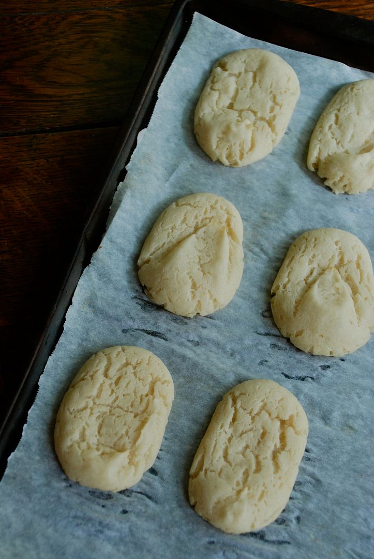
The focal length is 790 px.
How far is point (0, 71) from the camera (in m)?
0.490
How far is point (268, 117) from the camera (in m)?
0.458
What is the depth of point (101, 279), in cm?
42.2
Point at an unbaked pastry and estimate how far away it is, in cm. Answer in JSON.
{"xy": [249, 456], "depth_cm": 38.7}
